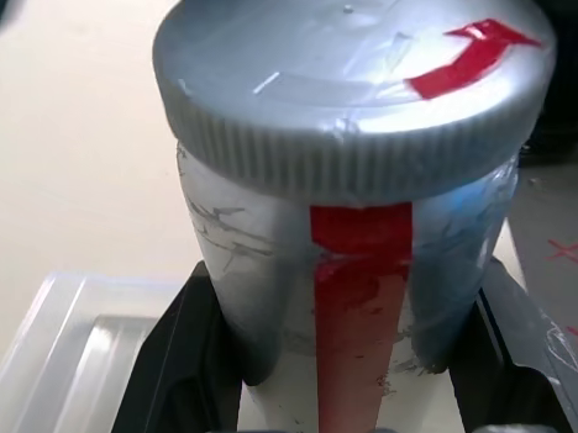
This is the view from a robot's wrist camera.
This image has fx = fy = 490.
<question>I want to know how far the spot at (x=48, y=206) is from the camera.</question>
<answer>around 335 millimeters</answer>
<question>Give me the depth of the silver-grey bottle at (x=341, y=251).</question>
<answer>around 66 millimeters</answer>
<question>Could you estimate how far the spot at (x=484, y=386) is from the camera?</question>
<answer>around 84 millimeters</answer>
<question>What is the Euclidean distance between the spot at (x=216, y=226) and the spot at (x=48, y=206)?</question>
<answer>around 303 millimeters</answer>
